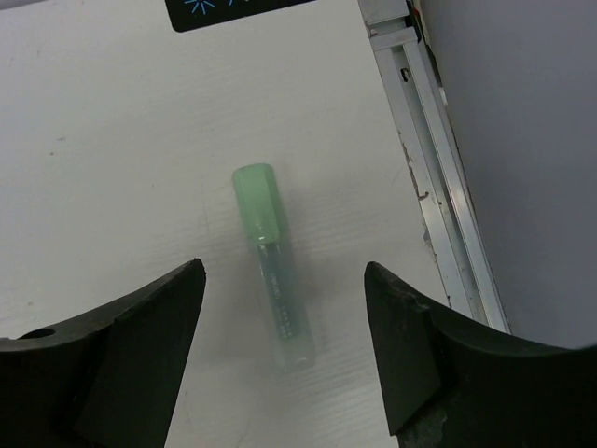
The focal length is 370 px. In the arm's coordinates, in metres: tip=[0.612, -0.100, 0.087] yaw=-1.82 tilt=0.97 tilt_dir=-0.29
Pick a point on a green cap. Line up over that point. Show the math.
Green cap: pixel (257, 195)
Going straight down, the gripper lands at: (282, 267)
Offset right in the picture ~ -0.014 m
Offset up in the picture ~ 0.041 m
Picture right, in the arm's axes = (cos(yaw), sin(yaw)) = (cos(-1.82), sin(-1.82)) = (-0.247, -0.969)
Picture up, in the arm's axes = (-sin(yaw), cos(yaw)) = (0.969, -0.247)
Move = offset right * picture right + offset up * picture up = -0.014 * (-0.247, -0.969) + 0.041 * (0.969, -0.247) = (0.043, 0.003) m
New position = tip + move = (0.612, -0.100) + (0.043, 0.003) = (0.655, -0.097) m
Length of the move = sqrt(0.043**2 + 0.003**2) = 0.043 m
Lined up to begin with (within 0.02 m)? 0.043 >= 0.02, so no
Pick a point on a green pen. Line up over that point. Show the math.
Green pen: pixel (264, 218)
Going straight down, the gripper lands at: (282, 267)
Offset right in the picture ~ -0.010 m
Offset up in the picture ~ 0.027 m
Picture right, in the arm's axes = (cos(yaw), sin(yaw)) = (cos(-1.82), sin(-1.82)) = (-0.247, -0.969)
Picture up, in the arm's axes = (-sin(yaw), cos(yaw)) = (0.969, -0.247)
Move = offset right * picture right + offset up * picture up = -0.010 * (-0.247, -0.969) + 0.027 * (0.969, -0.247) = (0.029, 0.003) m
New position = tip + move = (0.612, -0.100) + (0.029, 0.003) = (0.641, -0.097) m
Length of the move = sqrt(0.029**2 + 0.003**2) = 0.029 m
Lined up to begin with (within 0.02 m)? 0.029 >= 0.02, so no
